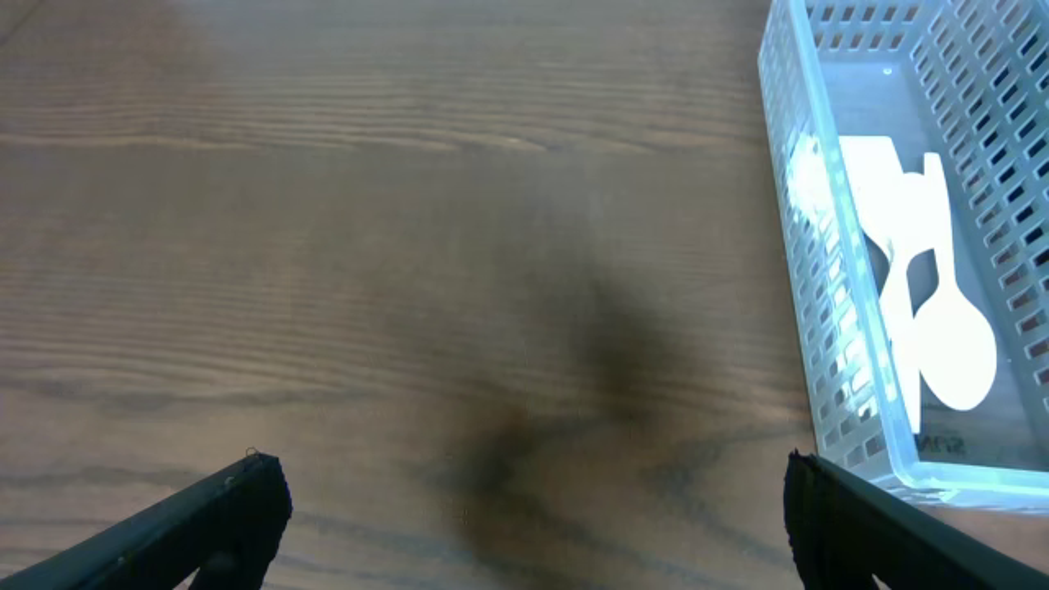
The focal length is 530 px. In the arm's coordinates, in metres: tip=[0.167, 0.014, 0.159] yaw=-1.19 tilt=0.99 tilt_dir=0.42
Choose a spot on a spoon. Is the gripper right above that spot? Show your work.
Spoon: pixel (956, 349)
Spot straight below the gripper: (549, 559)
Offset right in the image ≈ 0.212 m
Offset up in the image ≈ 0.096 m
Image right, in the arm's axes = (cos(yaw), sin(yaw)) = (cos(-1.19), sin(-1.19)) = (0.372, -0.928)
Image up, in the arm's axes = (-sin(yaw), cos(yaw)) = (0.928, 0.372)
Move = offset right * image right + offset up * image up = 0.212 * (0.372, -0.928) + 0.096 * (0.928, 0.372) = (0.168, -0.161) m
Target = tip + move = (0.167, 0.014) + (0.168, -0.161) = (0.335, -0.147) m
Distance to move = sqrt(0.168^2 + (-0.161)^2) = 0.233 m
Lined up (within 0.02 m)? 0.233 >= 0.02, so no
